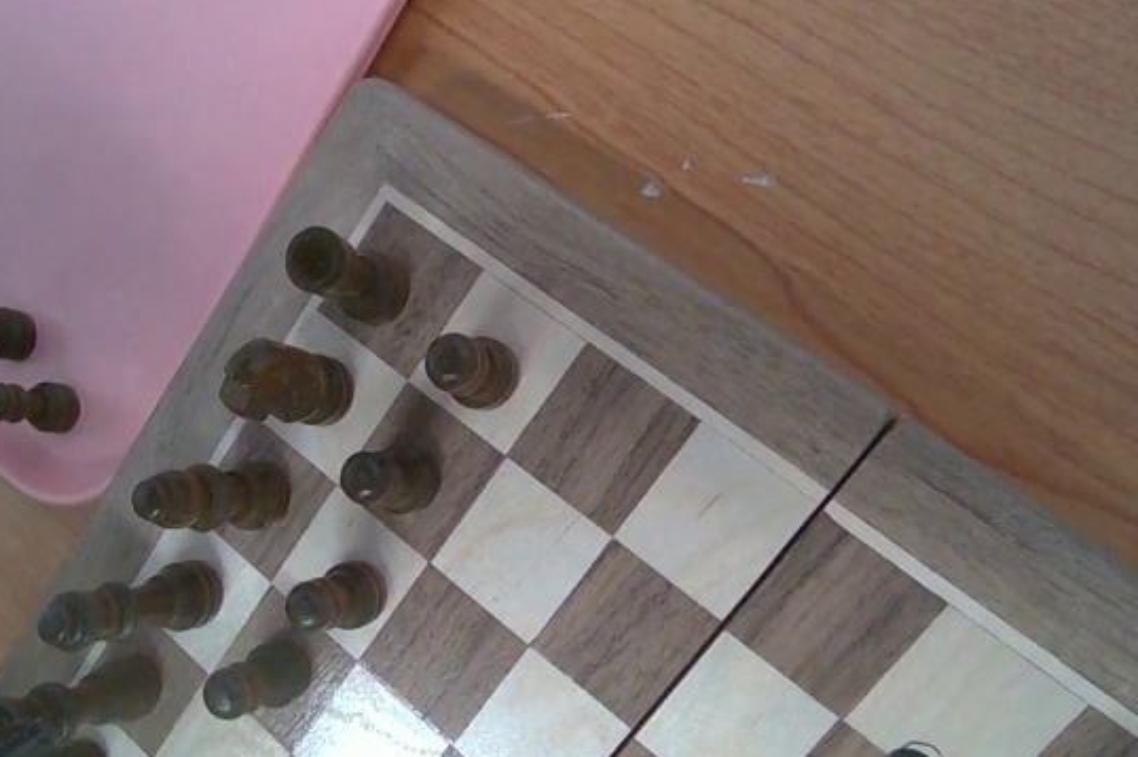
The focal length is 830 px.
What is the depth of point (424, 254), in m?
0.192
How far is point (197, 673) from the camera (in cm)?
21.4
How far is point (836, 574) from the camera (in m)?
0.165
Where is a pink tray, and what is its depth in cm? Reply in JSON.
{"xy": [83, 153], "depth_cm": 24.9}
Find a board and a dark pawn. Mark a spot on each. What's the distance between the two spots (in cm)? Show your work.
Board: at (610, 715), depth ≈ 18.0 cm
Dark pawn: at (364, 286), depth ≈ 18.0 cm
Gap in the image plane ≈ 10.7 cm
Depth gap = 18.0 - 18.0 = 0.0 cm
Total distance = sqrt(gap in the image plane^2 + depth gap^2) = sqrt(10.7^2 + 0.0^2) = 10.7 cm
